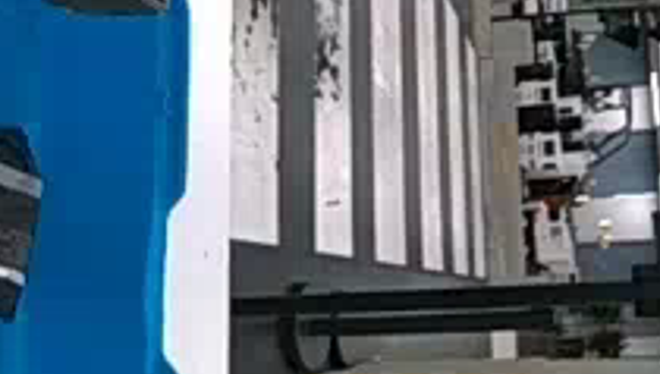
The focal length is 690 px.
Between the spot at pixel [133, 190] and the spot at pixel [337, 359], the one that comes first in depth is the spot at pixel [133, 190].
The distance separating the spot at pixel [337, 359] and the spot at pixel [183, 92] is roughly 2.46 m.
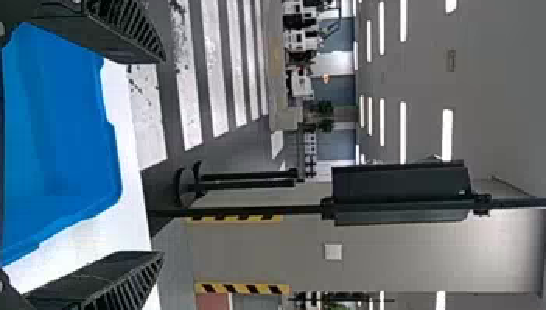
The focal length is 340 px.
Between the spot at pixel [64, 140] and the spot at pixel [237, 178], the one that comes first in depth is the spot at pixel [64, 140].
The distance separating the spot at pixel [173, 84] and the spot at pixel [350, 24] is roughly 10.47 m.
